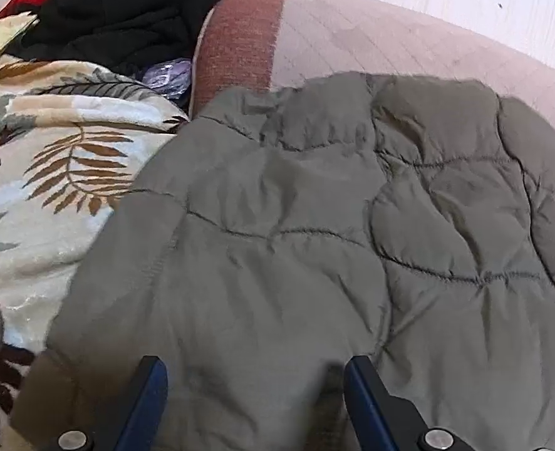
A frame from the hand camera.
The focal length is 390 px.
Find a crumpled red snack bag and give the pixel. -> Not in the image
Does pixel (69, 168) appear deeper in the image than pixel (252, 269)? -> Yes
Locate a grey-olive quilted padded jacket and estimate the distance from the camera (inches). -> (385, 252), 6 inches
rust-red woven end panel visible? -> Yes
